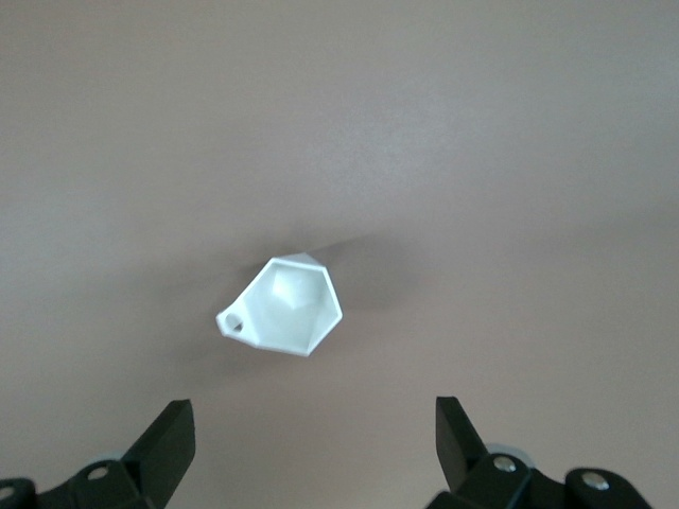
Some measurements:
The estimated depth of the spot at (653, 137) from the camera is 42 centimetres.
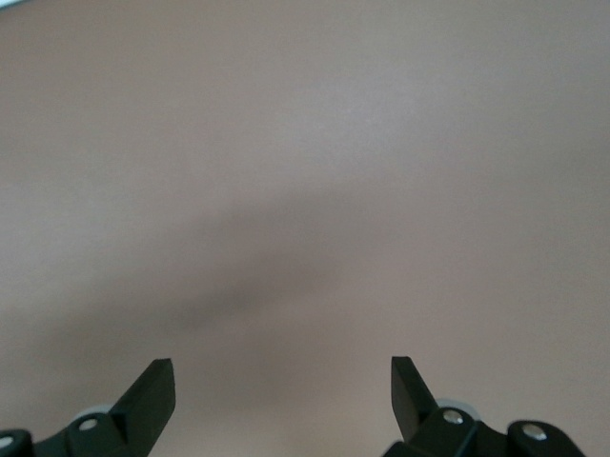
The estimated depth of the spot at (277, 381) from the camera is 61 centimetres.
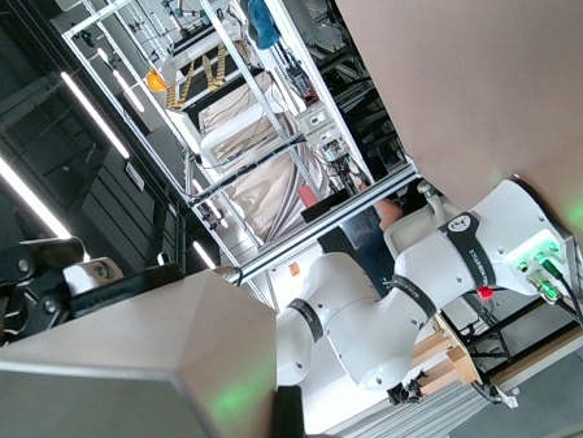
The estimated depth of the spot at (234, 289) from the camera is 22 centimetres.
